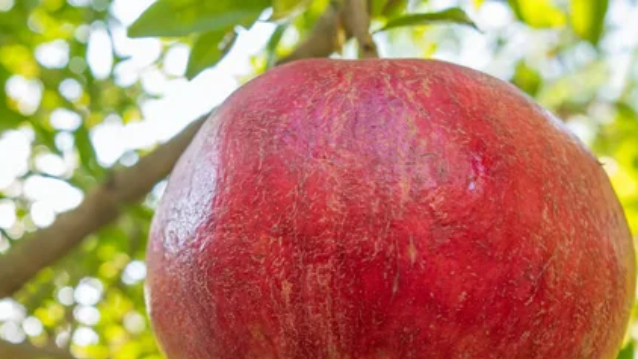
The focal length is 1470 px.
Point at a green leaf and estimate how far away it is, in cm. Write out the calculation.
Pixel: (431, 18)
Edge pixels: (387, 21), (469, 18)
Span in pixels = √((469 - 387)² + (21 - 18)²) = 82 px
Real span ≈ 1.9 cm
Distance = focal length × real span / span in pixels = 1470 × 1.9 / 82 = 34.1 cm
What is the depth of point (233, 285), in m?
0.28
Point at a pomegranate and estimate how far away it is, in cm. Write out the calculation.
Pixel: (387, 282)
Edge pixels: (151, 314), (632, 250)
Span in pixels = √((632 - 151)² + (314 - 250)²) = 485 px
Real span ≈ 9.1 cm
Distance = focal length × real span / span in pixels = 1470 × 9.1 / 485 = 27.6 cm
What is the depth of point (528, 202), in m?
0.27
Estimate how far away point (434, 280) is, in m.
0.27
